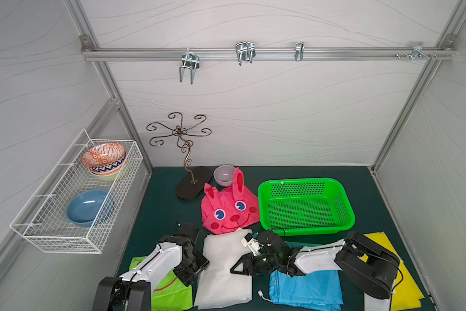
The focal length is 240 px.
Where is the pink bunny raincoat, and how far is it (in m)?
(226, 207), 1.054 m
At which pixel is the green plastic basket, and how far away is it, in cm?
(305, 205), 108.8 cm
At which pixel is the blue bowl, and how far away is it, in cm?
(89, 207), 67.7 cm
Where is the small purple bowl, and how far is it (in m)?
(223, 172), 1.145 m
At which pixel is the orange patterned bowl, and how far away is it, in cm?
(99, 159), 74.4 cm
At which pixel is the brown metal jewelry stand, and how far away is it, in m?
(196, 178), 1.163 m
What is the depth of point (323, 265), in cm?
59.7
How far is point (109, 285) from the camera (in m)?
0.441
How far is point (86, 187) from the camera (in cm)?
73.9
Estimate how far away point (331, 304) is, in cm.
80.9
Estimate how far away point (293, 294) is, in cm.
81.7
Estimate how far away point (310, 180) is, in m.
1.059
